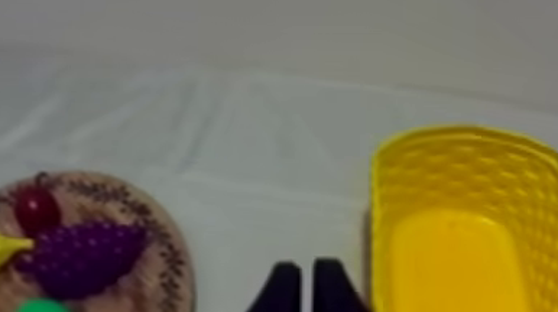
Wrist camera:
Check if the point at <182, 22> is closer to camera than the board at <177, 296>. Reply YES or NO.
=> NO.
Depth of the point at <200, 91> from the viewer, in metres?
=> 0.673 m.
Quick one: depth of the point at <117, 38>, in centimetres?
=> 71.8 cm.
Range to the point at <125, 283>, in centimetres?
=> 49.2 cm.
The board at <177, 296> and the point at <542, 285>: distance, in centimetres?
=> 32.0 cm.
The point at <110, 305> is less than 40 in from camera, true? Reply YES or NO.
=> YES.
